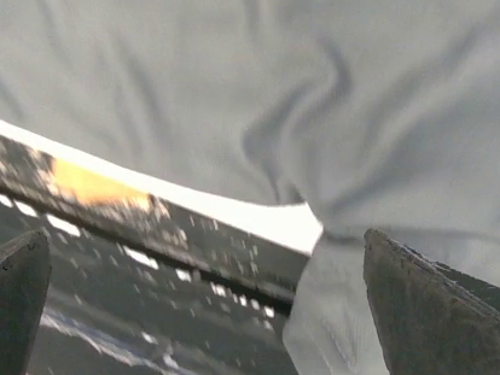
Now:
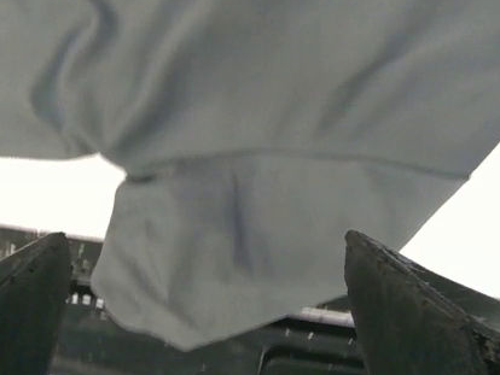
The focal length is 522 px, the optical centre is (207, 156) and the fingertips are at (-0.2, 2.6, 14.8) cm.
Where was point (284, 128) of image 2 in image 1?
out of view
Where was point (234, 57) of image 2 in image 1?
[478, 134]
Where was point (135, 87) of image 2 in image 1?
[365, 150]
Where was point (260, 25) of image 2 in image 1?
out of view
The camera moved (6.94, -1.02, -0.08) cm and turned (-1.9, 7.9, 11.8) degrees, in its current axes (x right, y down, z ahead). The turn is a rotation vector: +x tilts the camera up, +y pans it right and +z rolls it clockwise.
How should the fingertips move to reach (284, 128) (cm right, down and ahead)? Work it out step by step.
Same point in image 1: out of view, so can't triangulate
Depth ≈ 23.0 cm
Right of the camera = (x - centre x) × depth / focal length = (284 - 207) × 23.0 / 522 = 3.4 cm
Down from the camera = (y - centre y) × depth / focal length = (128 - 156) × 23.0 / 522 = -1.2 cm
From the fingertips = (right, down, depth) - fingertips = (3.4, -1.2, 23.0) - (-0.2, 2.6, 14.8) = (3.6, -3.8, 8.2) cm
If I closed now, would that point be between the fingertips? no
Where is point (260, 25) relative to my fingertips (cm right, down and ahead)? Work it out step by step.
Same point in image 1: out of view, so can't triangulate
Depth ≈ 21.4 cm
Right of the camera = (x - centre x) × depth / focal length = (260 - 207) × 21.4 / 522 = 2.2 cm
Down from the camera = (y - centre y) × depth / focal length = (25 - 156) × 21.4 / 522 = -5.4 cm
From the fingertips = (right, down, depth) - fingertips = (2.2, -5.4, 21.4) - (-0.2, 2.6, 14.8) = (2.4, -8.0, 6.6) cm
If I closed now, would that point be between the fingertips? no
